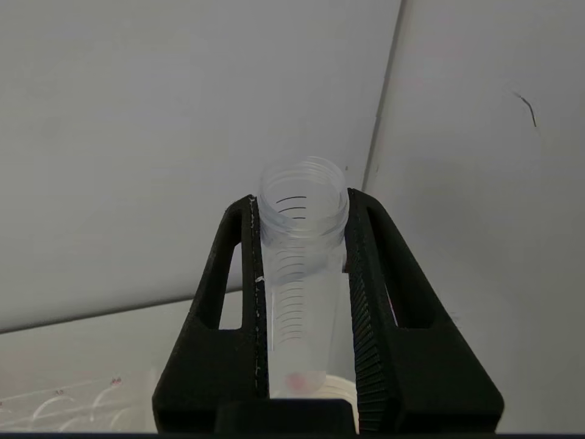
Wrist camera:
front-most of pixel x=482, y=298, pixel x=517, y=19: Pixel x=517, y=19
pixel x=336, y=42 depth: 26 cm
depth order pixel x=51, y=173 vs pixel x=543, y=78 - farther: Pixel x=51, y=173
